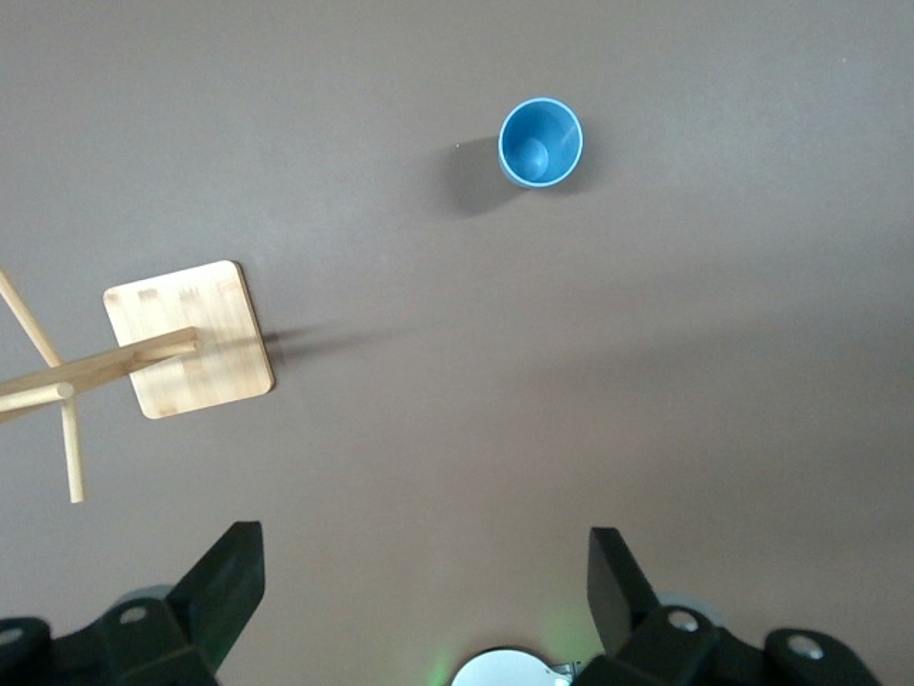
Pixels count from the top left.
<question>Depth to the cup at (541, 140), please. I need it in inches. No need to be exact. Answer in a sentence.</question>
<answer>The cup at (541, 140) lies at roughly 24 inches from the camera.</answer>
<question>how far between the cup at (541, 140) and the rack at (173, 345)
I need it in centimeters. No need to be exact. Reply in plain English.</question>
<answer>Straight-line distance, the cup at (541, 140) to the rack at (173, 345): 44 centimeters.</answer>
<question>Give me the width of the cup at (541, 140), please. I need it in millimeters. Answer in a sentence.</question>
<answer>Measured across, the cup at (541, 140) comes to 87 millimeters.</answer>
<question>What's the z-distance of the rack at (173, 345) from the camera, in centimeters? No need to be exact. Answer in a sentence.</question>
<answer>Relative to the camera, the rack at (173, 345) sits at a depth of 55 centimeters.</answer>
